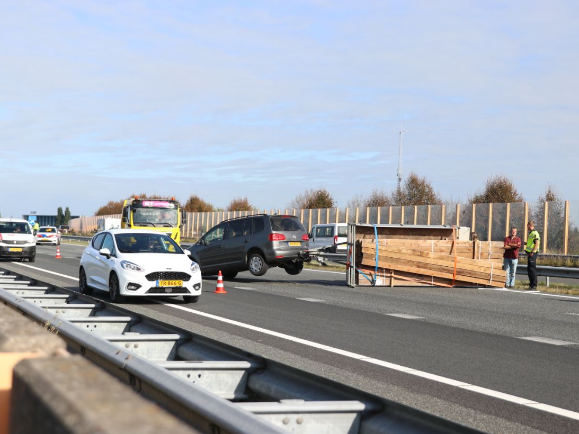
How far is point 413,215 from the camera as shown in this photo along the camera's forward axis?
44.5 m

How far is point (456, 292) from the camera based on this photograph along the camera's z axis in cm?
1943

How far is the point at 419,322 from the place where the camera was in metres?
13.0

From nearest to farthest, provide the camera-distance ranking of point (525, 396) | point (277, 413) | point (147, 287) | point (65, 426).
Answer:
point (65, 426) < point (277, 413) < point (525, 396) < point (147, 287)

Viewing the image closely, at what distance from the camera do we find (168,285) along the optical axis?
596 inches

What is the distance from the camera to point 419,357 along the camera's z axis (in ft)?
30.5

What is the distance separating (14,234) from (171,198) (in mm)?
6662

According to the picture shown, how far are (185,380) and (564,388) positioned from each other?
5044 mm

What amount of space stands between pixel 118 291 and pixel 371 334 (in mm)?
5945

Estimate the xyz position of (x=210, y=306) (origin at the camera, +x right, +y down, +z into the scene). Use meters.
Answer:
(-1.57, 1.79, 15.10)

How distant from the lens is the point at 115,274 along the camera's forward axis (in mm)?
15248

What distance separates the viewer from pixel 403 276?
68.1 ft

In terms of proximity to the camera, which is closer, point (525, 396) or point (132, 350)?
point (132, 350)

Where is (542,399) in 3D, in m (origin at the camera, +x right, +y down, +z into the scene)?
(2.35, 1.70, 7.00)

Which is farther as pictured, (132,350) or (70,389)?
(132,350)

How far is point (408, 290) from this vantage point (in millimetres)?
19973

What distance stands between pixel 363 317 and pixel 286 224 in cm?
891

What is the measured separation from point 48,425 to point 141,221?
2877 centimetres

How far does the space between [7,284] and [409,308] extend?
769 cm

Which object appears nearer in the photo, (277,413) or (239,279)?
(277,413)

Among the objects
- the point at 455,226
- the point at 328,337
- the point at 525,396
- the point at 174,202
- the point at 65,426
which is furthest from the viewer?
the point at 174,202

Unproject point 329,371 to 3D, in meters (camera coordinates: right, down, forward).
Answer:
(0.43, 1.69, 8.27)

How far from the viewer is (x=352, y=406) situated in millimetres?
3676
